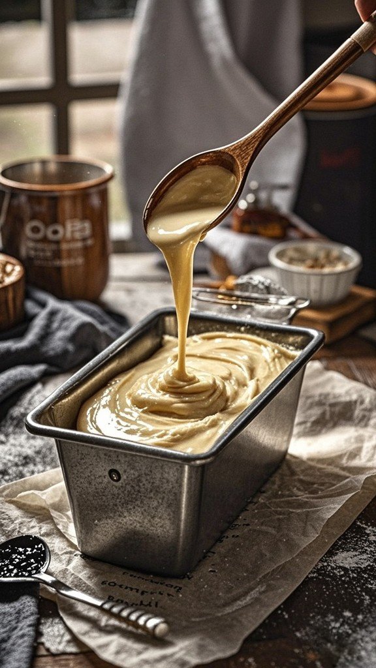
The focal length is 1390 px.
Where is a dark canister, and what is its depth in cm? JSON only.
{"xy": [343, 168], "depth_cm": 164.9}
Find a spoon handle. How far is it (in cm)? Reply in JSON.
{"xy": [109, 607], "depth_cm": 92.1}
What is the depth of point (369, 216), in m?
1.686
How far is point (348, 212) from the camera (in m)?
1.669
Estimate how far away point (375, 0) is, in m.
1.162
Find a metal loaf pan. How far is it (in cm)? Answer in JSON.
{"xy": [160, 479], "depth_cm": 92.9}
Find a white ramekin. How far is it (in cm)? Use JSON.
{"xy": [316, 278], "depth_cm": 128.9}
